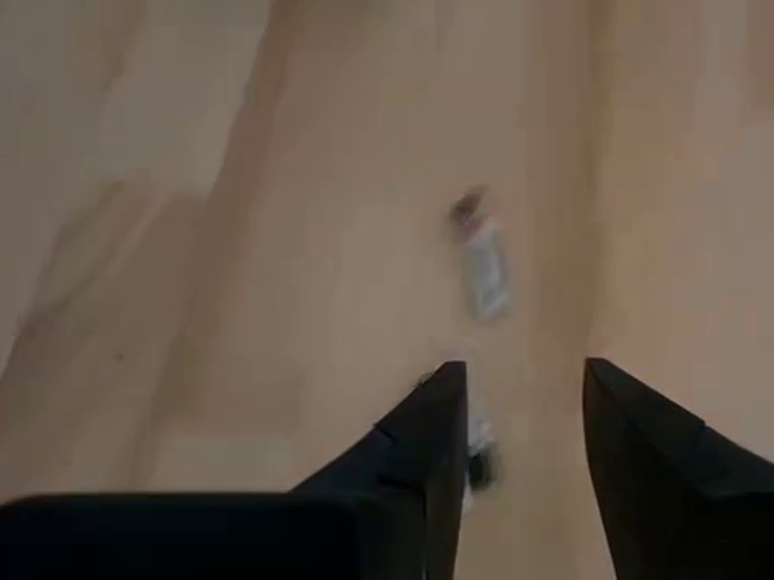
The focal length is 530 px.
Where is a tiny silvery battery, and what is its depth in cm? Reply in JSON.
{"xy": [487, 281], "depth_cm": 19.0}
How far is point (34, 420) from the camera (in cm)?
16.0
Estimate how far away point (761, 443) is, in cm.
18.3
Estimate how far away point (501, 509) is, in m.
0.168
